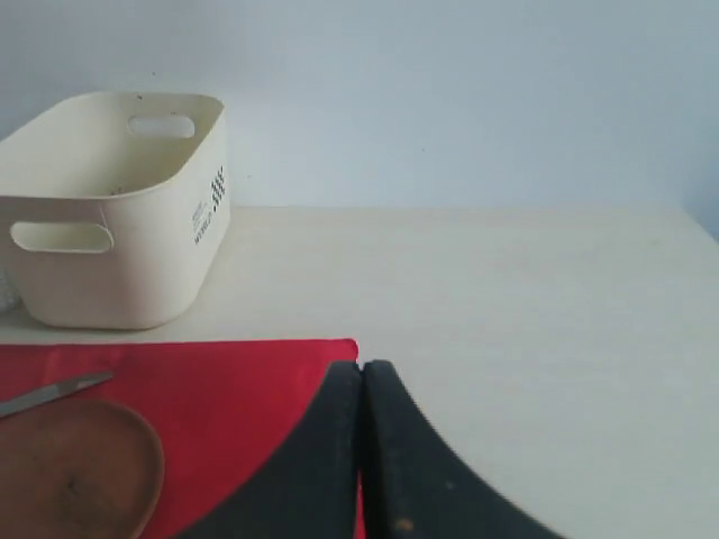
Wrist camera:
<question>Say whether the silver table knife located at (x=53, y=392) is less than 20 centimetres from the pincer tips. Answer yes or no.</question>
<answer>no</answer>
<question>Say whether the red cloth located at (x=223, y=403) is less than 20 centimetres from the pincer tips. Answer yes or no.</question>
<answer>no</answer>
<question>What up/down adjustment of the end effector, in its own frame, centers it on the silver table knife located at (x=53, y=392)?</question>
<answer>down: 18.5 centimetres</answer>
